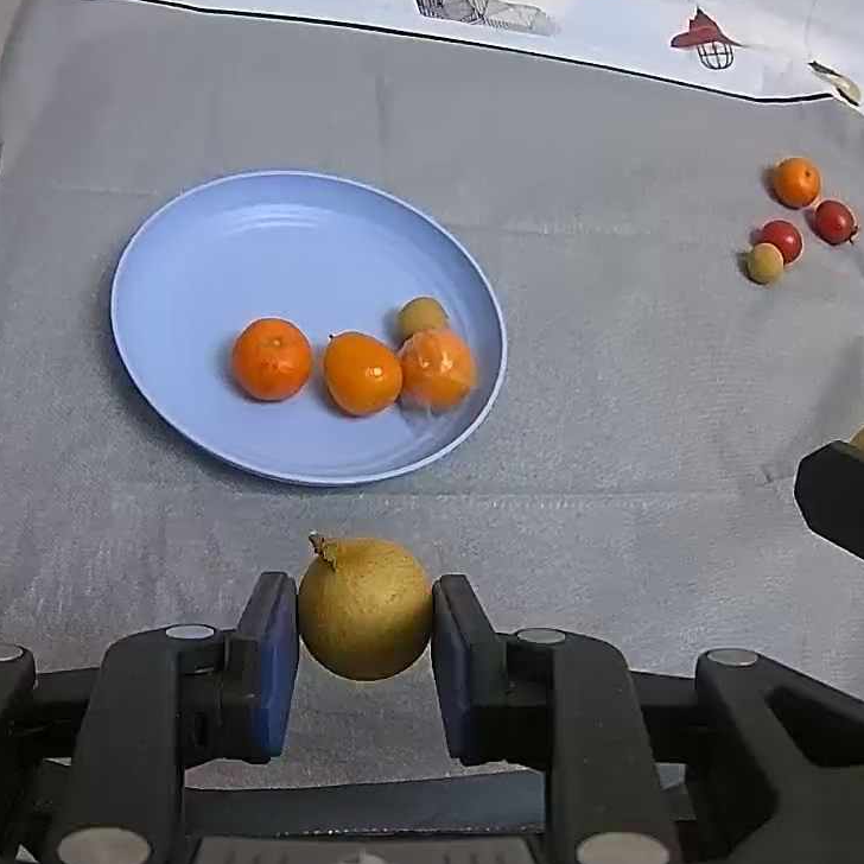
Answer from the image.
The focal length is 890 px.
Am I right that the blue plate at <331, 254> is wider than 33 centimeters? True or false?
False.

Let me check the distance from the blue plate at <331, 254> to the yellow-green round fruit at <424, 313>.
About 6.6 centimeters.

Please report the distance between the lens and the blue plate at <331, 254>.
About 47.5 centimeters.

